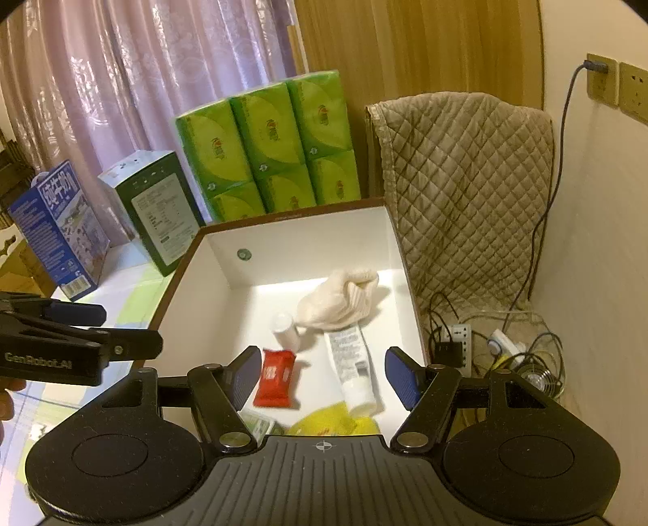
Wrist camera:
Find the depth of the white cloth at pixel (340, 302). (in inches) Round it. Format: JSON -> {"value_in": 13}
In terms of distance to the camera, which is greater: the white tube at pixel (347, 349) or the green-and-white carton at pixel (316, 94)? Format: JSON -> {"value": "green-and-white carton"}
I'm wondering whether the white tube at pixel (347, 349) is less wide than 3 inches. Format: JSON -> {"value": true}
